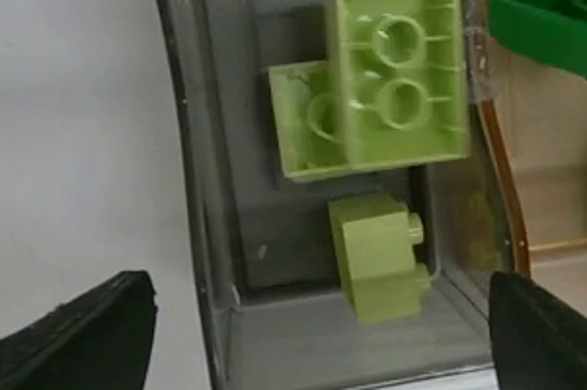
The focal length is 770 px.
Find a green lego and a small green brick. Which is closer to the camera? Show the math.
Green lego: at (568, 6), depth ≈ 22.1 cm
Small green brick: at (394, 28), depth ≈ 19.4 cm
Depths: 19.4 < 22.1
Closer to the camera: small green brick
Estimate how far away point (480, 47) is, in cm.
20.3
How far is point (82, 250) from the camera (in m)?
0.240
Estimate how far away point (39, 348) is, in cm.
10.4
